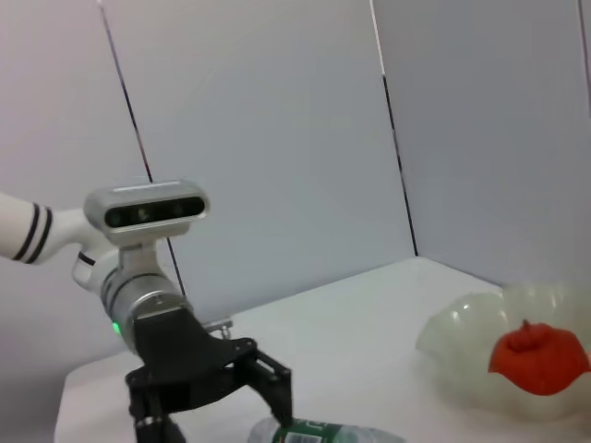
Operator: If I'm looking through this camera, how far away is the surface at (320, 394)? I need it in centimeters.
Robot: 60.6 centimeters
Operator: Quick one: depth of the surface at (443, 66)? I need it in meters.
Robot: 0.762 meters
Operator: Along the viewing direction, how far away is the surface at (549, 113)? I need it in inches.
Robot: 24.1 inches
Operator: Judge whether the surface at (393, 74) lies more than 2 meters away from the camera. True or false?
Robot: false
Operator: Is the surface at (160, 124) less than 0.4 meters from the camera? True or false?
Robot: false
